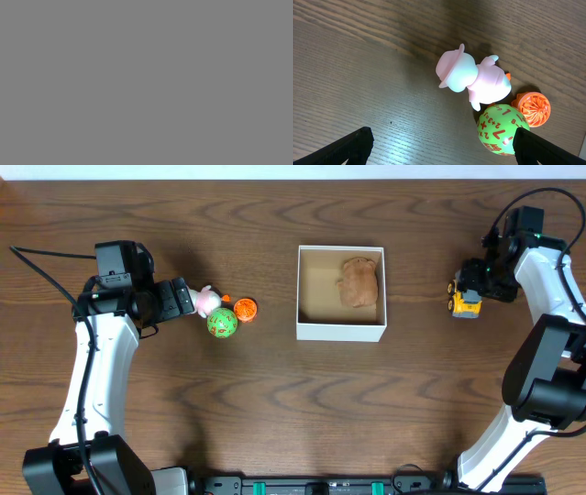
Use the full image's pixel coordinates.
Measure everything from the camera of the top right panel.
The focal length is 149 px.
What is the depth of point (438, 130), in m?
0.228
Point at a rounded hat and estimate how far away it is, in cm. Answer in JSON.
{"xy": [447, 64], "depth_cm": 18.4}
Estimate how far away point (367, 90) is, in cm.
21.7
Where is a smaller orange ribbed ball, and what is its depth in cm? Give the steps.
Pixel: (533, 107)
Endpoints: (522, 93), (546, 121)
Span in the image = sqrt((546 - 522)^2 + (121 - 93)^2) = 37 px
Actual span: about 5.4 cm
Distance from the camera = focal length * actual span / span in the image = 149 * 5.4 / 37 = 21.7 cm
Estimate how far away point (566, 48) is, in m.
0.248
